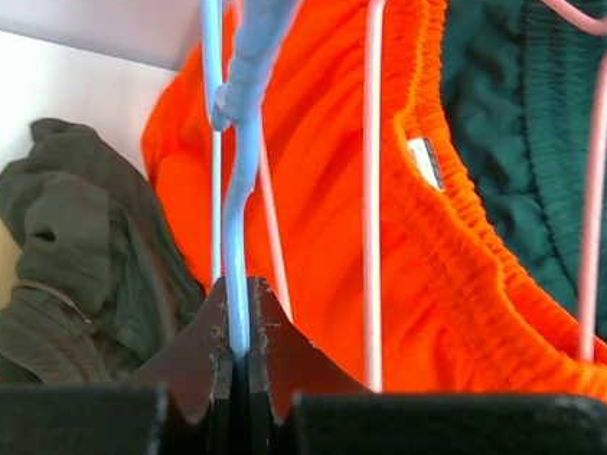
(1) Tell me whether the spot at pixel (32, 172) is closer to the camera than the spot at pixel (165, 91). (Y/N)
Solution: Y
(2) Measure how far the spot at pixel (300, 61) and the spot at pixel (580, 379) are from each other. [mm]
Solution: 235 millimeters
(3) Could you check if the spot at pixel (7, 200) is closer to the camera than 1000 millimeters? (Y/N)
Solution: Y
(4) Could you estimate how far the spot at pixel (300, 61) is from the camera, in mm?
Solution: 343 millimeters
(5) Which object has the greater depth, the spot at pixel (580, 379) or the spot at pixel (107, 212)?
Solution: the spot at pixel (107, 212)
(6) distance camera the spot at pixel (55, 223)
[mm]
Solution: 456 millimeters
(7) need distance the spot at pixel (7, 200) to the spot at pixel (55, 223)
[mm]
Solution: 83 millimeters
